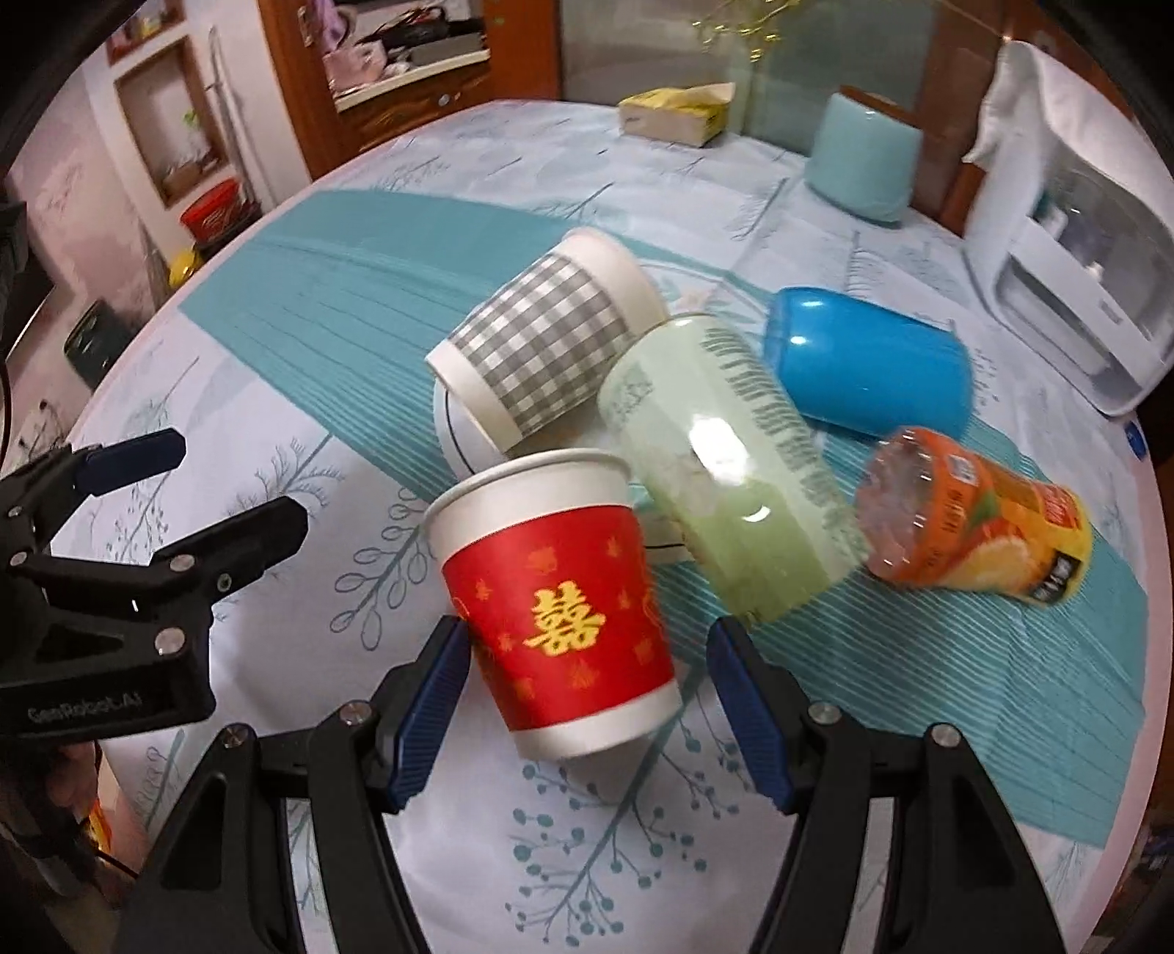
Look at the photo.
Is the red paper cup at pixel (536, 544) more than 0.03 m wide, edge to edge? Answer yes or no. yes
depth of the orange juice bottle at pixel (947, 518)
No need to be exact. roughly 12 cm
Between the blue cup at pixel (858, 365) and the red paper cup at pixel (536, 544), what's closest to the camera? the red paper cup
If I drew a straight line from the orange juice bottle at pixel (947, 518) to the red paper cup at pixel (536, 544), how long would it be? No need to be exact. roughly 14 cm
